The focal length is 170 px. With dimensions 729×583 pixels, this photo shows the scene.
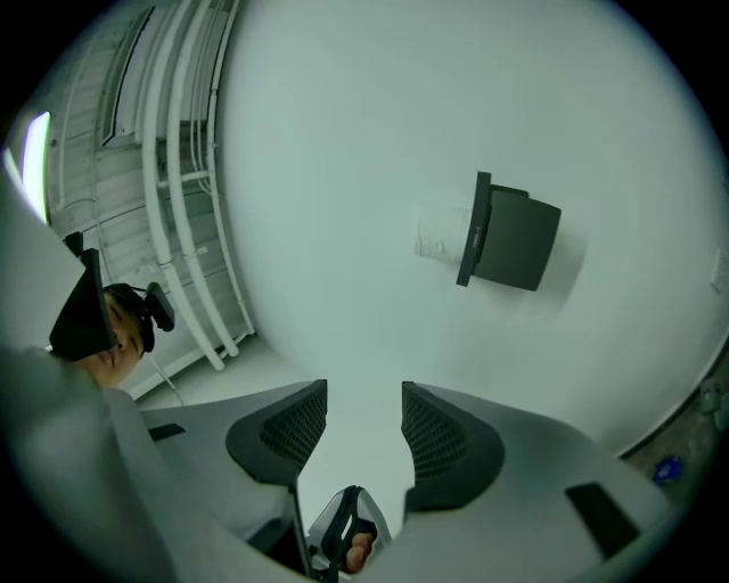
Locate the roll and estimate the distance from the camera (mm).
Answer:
(443,237), 250 mm

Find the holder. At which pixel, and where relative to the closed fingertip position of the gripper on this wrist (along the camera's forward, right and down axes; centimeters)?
(516, 241), offset (8.4, 21.8, -12.2)

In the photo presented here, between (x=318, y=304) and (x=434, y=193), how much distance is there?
55.6 cm

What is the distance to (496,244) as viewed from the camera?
208 mm

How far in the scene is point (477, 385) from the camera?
403 millimetres

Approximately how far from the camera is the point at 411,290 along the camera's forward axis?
42.2 cm

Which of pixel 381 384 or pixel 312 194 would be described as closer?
pixel 312 194

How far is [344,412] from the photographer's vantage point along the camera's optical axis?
89.7 cm

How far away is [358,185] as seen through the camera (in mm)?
394

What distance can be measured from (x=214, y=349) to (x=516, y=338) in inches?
73.98

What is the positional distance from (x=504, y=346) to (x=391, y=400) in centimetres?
50.7

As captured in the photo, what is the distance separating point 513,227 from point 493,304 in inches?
7.55

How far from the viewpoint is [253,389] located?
3.274 feet

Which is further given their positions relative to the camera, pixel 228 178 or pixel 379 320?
pixel 228 178

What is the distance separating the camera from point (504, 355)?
0.337 m

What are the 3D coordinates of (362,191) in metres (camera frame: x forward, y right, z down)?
(0.395, -0.007, -0.248)

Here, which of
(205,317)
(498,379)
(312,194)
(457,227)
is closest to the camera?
(457,227)

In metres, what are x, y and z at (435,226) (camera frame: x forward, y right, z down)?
(0.252, 0.111, -0.103)

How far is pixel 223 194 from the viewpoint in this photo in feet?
3.003
